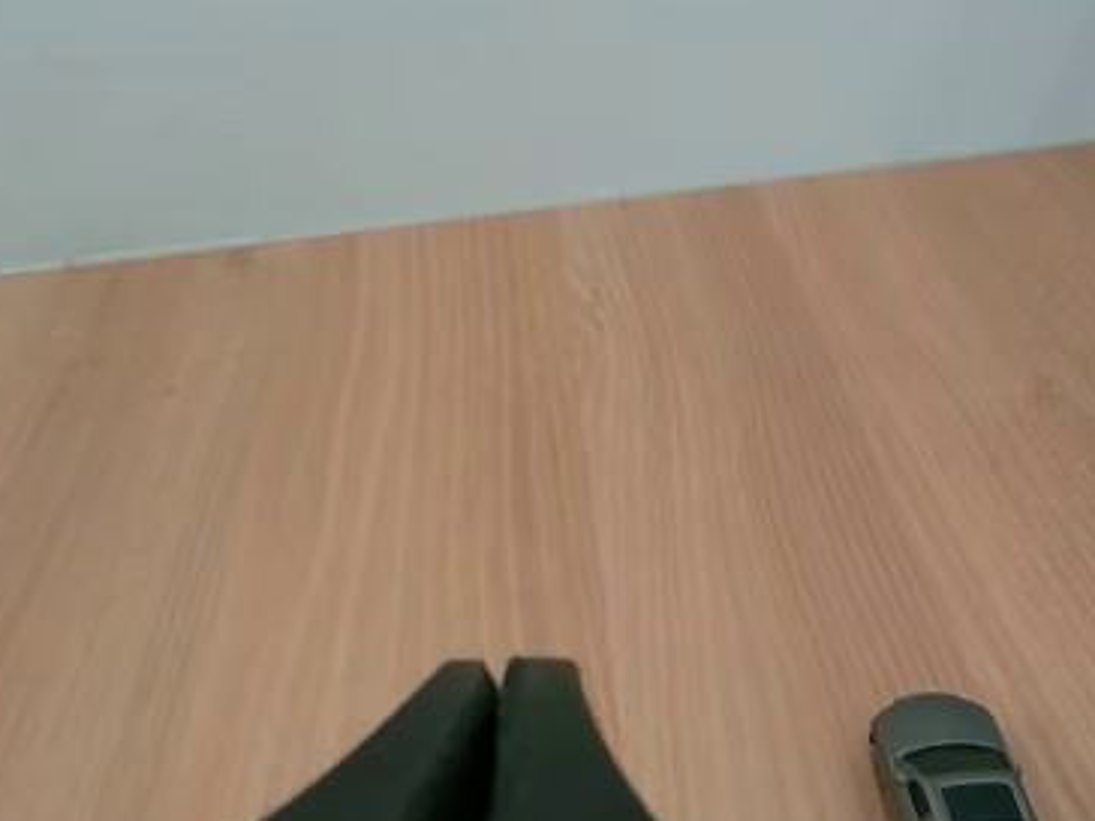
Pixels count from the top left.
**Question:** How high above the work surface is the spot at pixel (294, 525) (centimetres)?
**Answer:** 0.0

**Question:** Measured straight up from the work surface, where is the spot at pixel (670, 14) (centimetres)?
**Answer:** 7.6

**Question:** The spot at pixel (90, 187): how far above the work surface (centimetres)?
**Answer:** 3.4

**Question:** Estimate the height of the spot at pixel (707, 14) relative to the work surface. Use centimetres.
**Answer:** 7.4

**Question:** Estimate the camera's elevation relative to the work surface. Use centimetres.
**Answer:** 22.2

